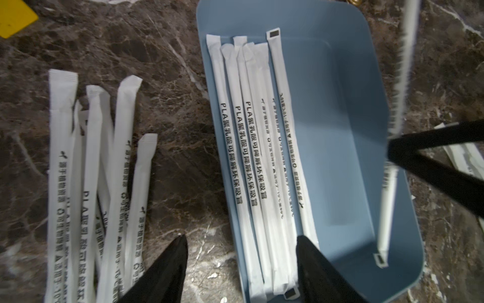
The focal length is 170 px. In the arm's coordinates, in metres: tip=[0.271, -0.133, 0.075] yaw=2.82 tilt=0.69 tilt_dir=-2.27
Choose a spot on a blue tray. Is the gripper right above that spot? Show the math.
Blue tray: at (340, 107)
Spot straight below the gripper: (217, 217)
Offset right in the image ≈ 0.151 m
Offset up in the image ≈ 0.114 m
Image right, in the arm's axes = (cos(yaw), sin(yaw)) = (cos(2.82), sin(2.82)) = (-0.949, 0.316)
Image up, in the arm's axes = (-sin(yaw), cos(yaw)) = (-0.316, -0.949)
Move = offset right · image right + offset up · image up = 0.151 · (-0.949, 0.316) + 0.114 · (-0.316, -0.949) = (-0.179, -0.060) m
Target = tip + move = (0.271, -0.133) + (-0.179, -0.060) = (0.092, -0.193) m
Distance to move = √((-0.179)² + (-0.060)²) = 0.189 m
Lined up (within 0.02 m)? 0.189 ≥ 0.02, so no
